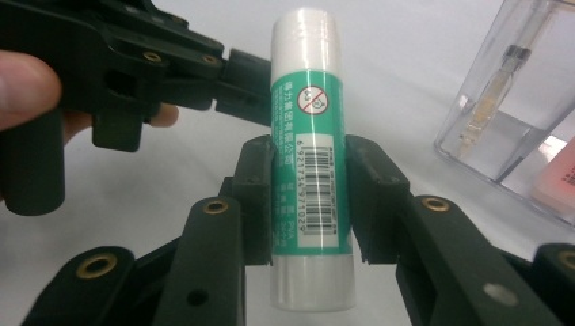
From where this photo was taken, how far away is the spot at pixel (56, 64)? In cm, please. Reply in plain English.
From the viewpoint of this photo, the spot at pixel (56, 64) is 9.3 cm away.

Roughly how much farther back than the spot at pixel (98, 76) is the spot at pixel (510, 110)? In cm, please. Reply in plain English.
The camera's distance to the spot at pixel (510, 110) is greater than its distance to the spot at pixel (98, 76) by 4.4 cm.

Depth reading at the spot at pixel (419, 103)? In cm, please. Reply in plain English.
The range from the camera to the spot at pixel (419, 103) is 21.7 cm.

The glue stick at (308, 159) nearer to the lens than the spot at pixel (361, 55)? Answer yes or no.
Yes.

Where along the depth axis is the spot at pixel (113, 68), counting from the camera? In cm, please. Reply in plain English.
The camera is separated from the spot at pixel (113, 68) by 9.7 cm.

